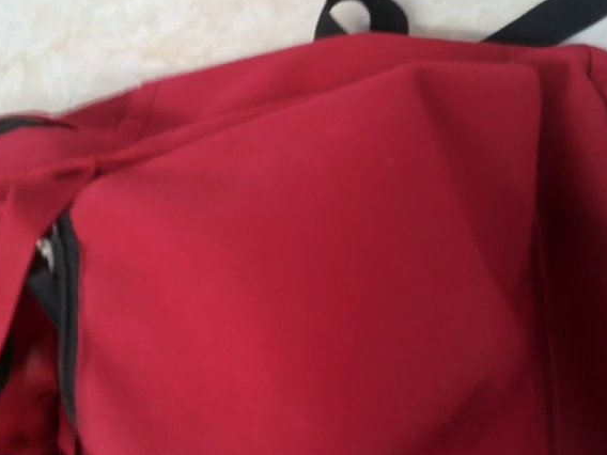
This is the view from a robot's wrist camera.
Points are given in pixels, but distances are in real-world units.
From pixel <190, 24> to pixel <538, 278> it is 0.252 metres.
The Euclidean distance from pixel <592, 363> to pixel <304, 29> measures 0.228 metres.
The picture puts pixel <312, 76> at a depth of 0.255 metres.
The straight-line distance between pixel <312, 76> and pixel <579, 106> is 0.125 metres.
